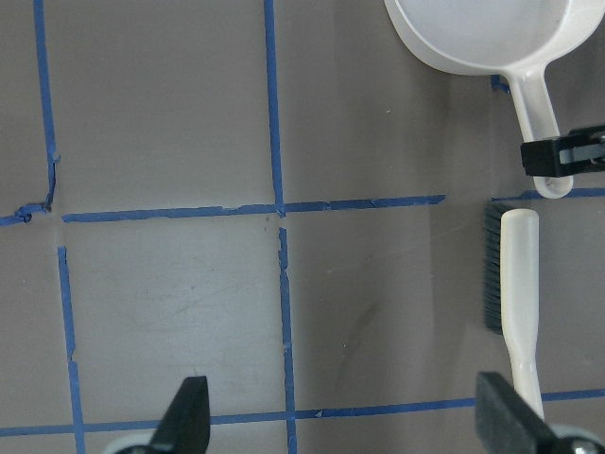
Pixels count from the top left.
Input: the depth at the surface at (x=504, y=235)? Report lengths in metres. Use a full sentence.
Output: From the viewpoint of this photo, the surface at (x=504, y=235) is 0.447 m away.
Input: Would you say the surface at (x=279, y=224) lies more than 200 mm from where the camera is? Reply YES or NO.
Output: YES
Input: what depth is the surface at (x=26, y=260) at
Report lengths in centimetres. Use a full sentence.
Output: The depth of the surface at (x=26, y=260) is 47.5 cm.
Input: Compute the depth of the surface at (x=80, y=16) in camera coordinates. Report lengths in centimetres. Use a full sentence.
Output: From where the picture was taken, the surface at (x=80, y=16) is about 45.4 cm away.
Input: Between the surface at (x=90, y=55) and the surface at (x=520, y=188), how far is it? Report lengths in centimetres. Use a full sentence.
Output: The distance separating the surface at (x=520, y=188) and the surface at (x=90, y=55) is roughly 48.7 cm.
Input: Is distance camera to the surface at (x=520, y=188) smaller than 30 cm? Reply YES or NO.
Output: NO
